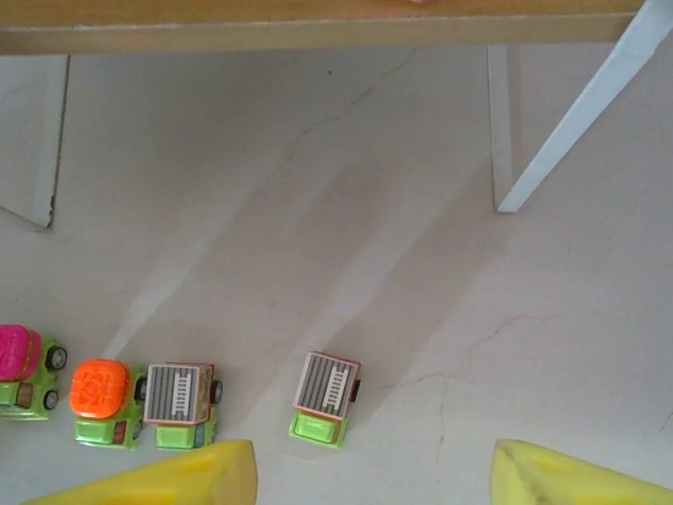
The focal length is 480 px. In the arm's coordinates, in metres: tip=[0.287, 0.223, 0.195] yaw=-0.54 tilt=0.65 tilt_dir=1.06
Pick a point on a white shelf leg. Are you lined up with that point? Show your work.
White shelf leg: pixel (657, 17)
Spot straight below the gripper: (378, 413)
Error right in the image ≈ 0.072 m
Error up in the image ≈ 0.110 m
Image right, in the arm's axes = (cos(yaw), sin(yaw)) = (cos(-0.54), sin(-0.54)) = (0.858, -0.514)
Image up, in the arm's axes = (-sin(yaw), cos(yaw)) = (0.514, 0.858)
Move = error right × image right + error up × image up = 0.072 × (0.858, -0.514) + 0.110 × (0.514, 0.858) = (0.118, 0.057) m
Target = tip + move = (0.287, 0.223) + (0.118, 0.057) = (0.405, 0.280) m
Length of the move = √(0.118² + 0.057²) = 0.131 m
Lined up (within 0.02 m)? 0.131 ≥ 0.02, so no
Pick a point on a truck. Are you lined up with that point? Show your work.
Truck: pixel (21, 361)
Spot straight below the gripper: (378, 413)
Error right in the image ≈ -0.186 m
Error up in the image ≈ 0.025 m
Image right, in the arm's axes = (cos(yaw), sin(yaw)) = (cos(-0.54), sin(-0.54)) = (0.858, -0.514)
Image up, in the arm's axes = (-sin(yaw), cos(yaw)) = (0.514, 0.858)
Move = error right × image right + error up × image up = -0.186 × (0.858, -0.514) + 0.025 × (0.514, 0.858) = (-0.147, 0.117) m
Target = tip + move = (0.287, 0.223) + (-0.147, 0.117) = (0.140, 0.340) m
Length of the move = √((-0.147)² + 0.117²) = 0.188 m
Lined up (within 0.02 m)? 0.188 ≥ 0.02, so no
